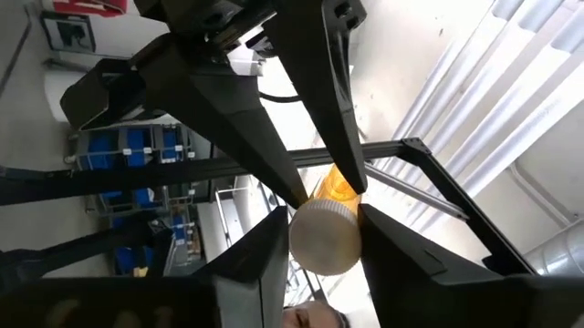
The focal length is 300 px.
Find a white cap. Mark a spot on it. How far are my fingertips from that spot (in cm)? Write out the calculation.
Where the fingertips would meet: at (322, 218), depth ≈ 11.0 cm
White cap: at (325, 236), depth ≈ 9.6 cm
Ahead = object depth - fingertip depth = 9.6 - 11.0 = -1.4 cm
Right of the fingertips ≈ 0.0 cm
Down from the fingertips ≈ 0.3 cm
Straight-line distance = √(ahead² + right² + down²) = √((-1.4)² + 0.0² + 0.3²) = 1.4 cm
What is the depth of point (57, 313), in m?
0.037
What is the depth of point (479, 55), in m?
1.304
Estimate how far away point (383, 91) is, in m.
2.216
